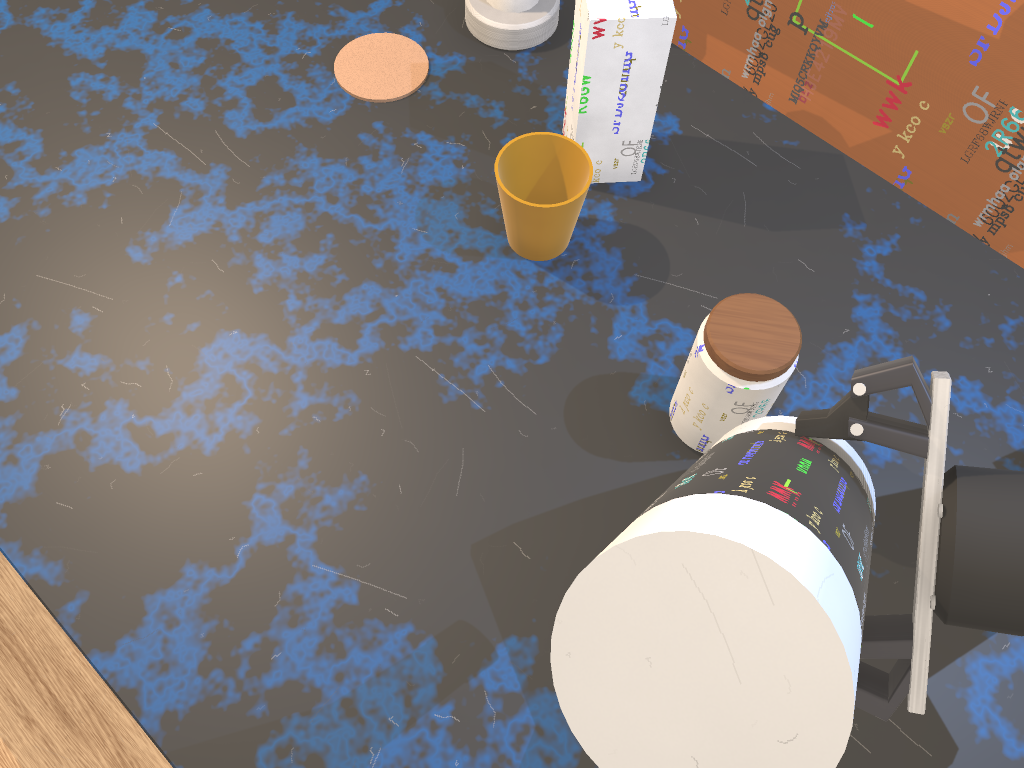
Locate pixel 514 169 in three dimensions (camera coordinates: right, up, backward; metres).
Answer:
(0.002, 0.199, -0.833)

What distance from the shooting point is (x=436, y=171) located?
0.913 metres

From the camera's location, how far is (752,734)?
0.220 metres

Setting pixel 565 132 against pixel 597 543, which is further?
pixel 565 132

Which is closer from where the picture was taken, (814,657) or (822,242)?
(814,657)

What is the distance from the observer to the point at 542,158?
835 mm

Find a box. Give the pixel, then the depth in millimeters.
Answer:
(617, 81), 793 millimeters

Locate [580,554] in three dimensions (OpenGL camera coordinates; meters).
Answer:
(0.055, -0.138, -0.725)

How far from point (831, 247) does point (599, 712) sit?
2.424ft

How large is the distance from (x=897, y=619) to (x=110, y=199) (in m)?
0.812

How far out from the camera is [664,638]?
0.742 ft

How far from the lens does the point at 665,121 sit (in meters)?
0.954

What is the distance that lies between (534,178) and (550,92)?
0.552 ft

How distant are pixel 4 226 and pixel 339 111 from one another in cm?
34.6

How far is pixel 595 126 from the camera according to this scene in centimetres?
84.0

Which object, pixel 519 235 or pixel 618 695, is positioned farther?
pixel 519 235

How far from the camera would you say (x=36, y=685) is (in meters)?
1.453

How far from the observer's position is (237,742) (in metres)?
0.652

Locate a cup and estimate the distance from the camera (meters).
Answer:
(544, 182), 0.858 meters
